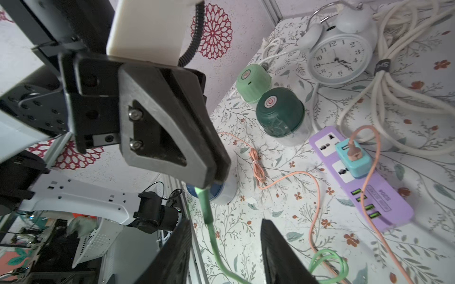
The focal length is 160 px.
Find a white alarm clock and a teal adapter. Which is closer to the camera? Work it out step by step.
White alarm clock: pixel (342, 48), depth ≈ 29.1 cm
Teal adapter: pixel (359, 167), depth ≈ 20.5 cm
Compare the depths: 20.5 < 29.1
Answer: teal adapter
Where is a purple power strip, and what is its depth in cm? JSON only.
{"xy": [395, 214], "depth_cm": 19.5}
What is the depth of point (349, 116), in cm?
30.8
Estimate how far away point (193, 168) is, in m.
0.09
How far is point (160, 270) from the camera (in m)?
0.06
